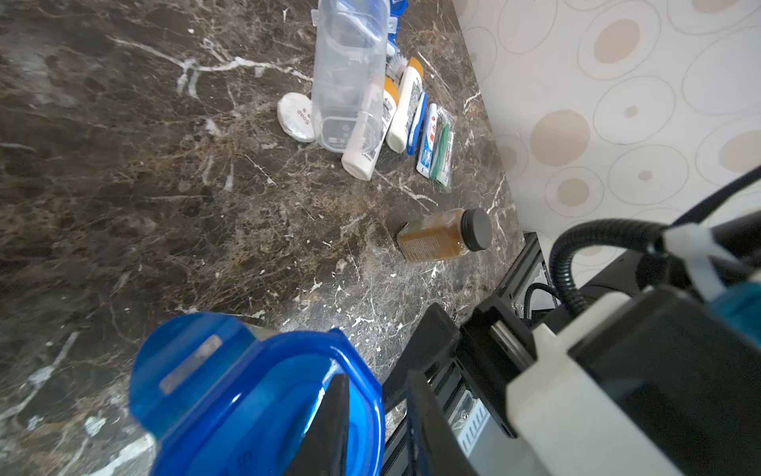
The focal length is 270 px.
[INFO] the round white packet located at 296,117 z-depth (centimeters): 26.2
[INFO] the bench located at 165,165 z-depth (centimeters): 20.0
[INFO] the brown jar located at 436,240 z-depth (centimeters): 29.9
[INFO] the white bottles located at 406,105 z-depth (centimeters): 34.3
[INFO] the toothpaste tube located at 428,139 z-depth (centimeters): 39.5
